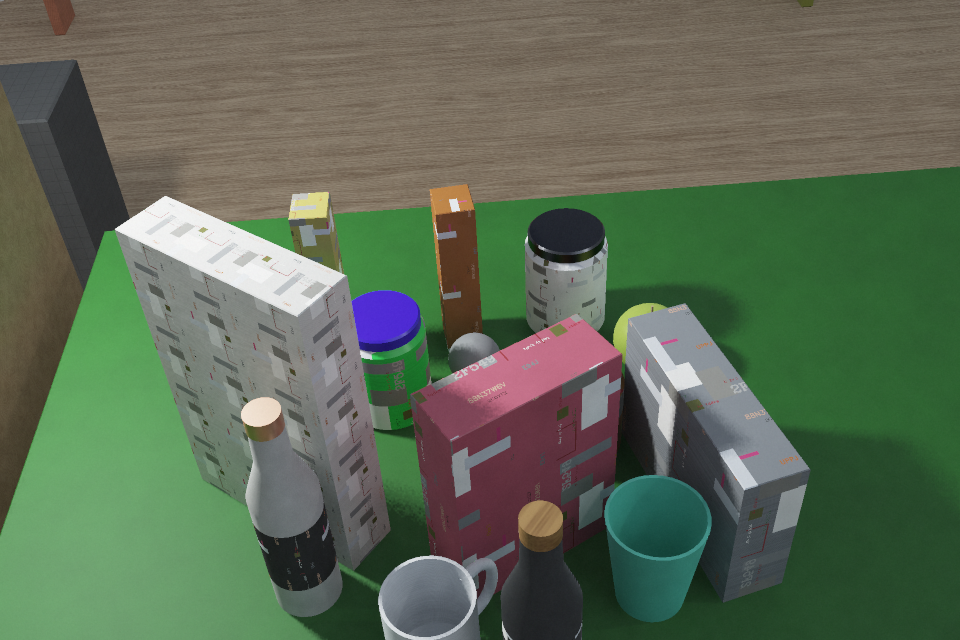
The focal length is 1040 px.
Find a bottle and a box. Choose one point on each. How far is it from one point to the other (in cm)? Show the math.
Bottle: pixel (289, 516), depth ≈ 81.8 cm
Box: pixel (519, 444), depth ≈ 81.0 cm
Gap across the image ≈ 19.0 cm
Depth gap = 81.8 − 81.0 = 0.8 cm
Distance = √(gap across the image² + depth gap²) = √(19.0² + 0.8²) = 19.0 cm
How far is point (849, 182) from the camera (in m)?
1.358
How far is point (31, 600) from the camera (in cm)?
93.6
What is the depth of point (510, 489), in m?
0.839
